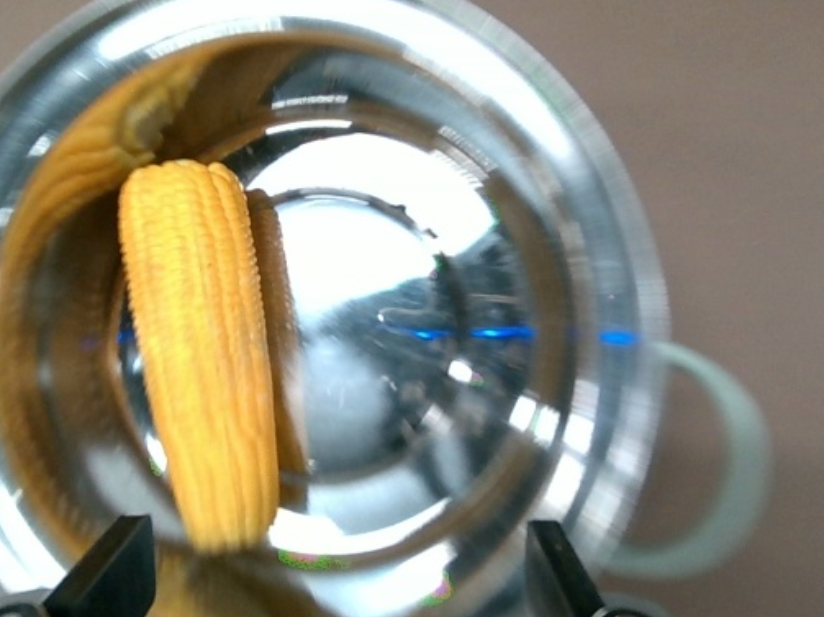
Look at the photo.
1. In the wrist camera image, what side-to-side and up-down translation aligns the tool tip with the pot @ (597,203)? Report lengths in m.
0.071 m right and 0.086 m up, roughly.
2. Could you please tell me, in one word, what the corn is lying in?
Pot
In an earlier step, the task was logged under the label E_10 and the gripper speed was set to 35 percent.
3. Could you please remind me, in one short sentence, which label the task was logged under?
The task was logged under the label E_10.
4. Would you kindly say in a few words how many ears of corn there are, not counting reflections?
One ear
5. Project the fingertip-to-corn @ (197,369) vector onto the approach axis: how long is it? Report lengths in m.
0.072 m or so.
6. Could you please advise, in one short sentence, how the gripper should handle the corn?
Grip it gently around the middle so the kernels aren't crushed.
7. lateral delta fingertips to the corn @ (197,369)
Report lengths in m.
0.058 m left or so.
